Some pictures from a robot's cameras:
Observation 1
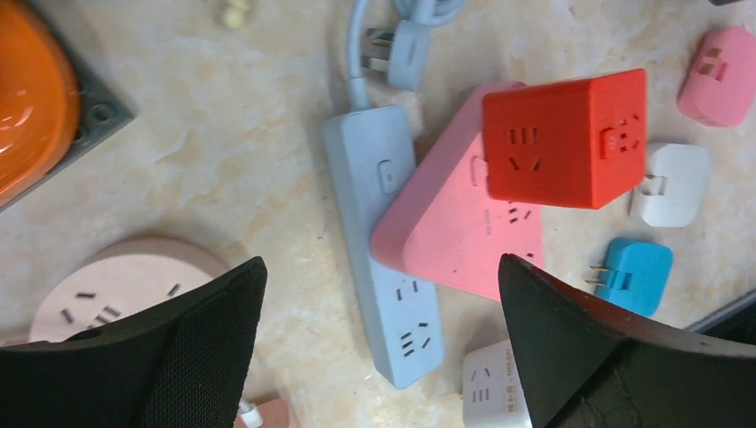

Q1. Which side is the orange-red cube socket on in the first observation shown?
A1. right

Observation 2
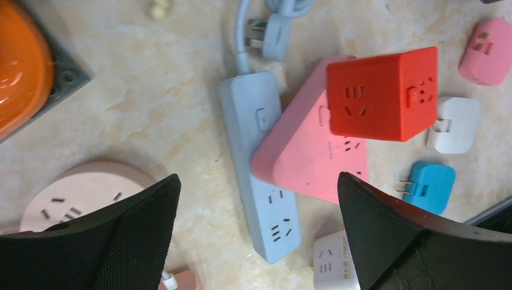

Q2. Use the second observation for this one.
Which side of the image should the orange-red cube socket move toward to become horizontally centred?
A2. left

